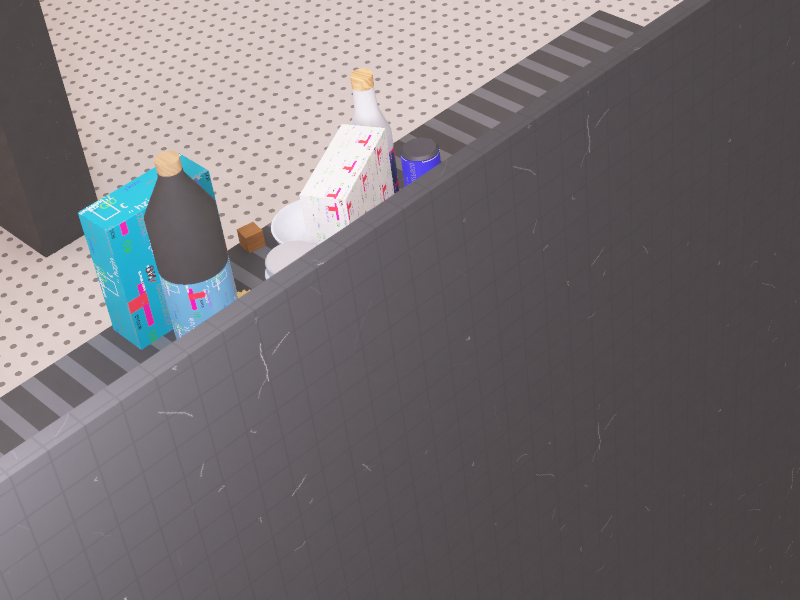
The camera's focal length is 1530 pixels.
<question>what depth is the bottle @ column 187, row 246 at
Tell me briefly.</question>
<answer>The depth is 181 cm.</answer>
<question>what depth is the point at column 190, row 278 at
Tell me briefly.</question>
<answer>The depth is 184 cm.</answer>
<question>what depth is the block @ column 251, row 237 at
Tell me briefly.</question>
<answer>The depth is 212 cm.</answer>
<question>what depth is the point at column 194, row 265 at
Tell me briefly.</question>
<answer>The depth is 183 cm.</answer>
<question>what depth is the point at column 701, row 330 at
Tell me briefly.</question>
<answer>The depth is 163 cm.</answer>
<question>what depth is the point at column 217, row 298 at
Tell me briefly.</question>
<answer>The depth is 187 cm.</answer>
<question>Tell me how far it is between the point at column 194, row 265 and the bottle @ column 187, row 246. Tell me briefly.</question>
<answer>The distance is about 3 cm.</answer>
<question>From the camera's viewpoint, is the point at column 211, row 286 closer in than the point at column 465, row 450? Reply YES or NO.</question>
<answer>NO</answer>
